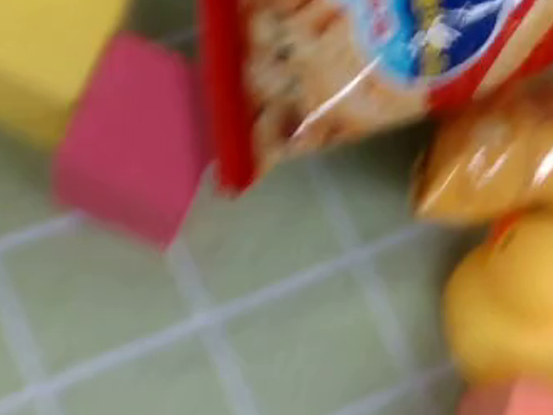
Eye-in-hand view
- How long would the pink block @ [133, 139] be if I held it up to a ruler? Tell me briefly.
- Lengthwise, the pink block @ [133, 139] comes in at around 0.049 m.
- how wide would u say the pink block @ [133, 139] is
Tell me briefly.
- The true width of the pink block @ [133, 139] is 0.035 m.
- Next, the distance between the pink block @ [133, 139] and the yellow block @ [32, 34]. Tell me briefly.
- A string stretched from the pink block @ [133, 139] to the yellow block @ [32, 34] would measure 0.037 m.
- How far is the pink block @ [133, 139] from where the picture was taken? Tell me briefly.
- Measured from the camera, the pink block @ [133, 139] is 0.256 m away.
